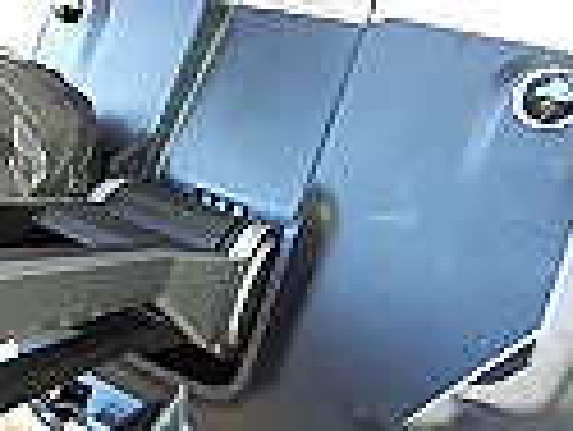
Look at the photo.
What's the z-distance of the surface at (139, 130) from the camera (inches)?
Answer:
It's roughly 19 inches from the lens.
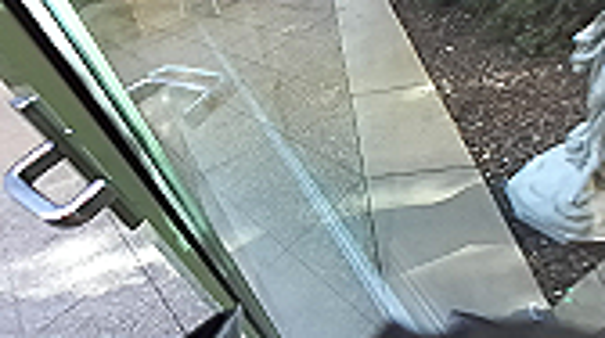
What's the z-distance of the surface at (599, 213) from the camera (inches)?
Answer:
It's roughly 44 inches from the lens.
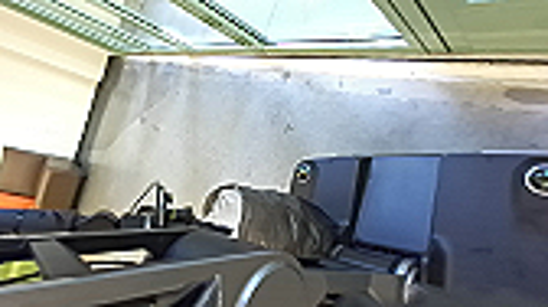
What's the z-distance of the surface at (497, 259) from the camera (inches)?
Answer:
It's roughly 20 inches from the lens.
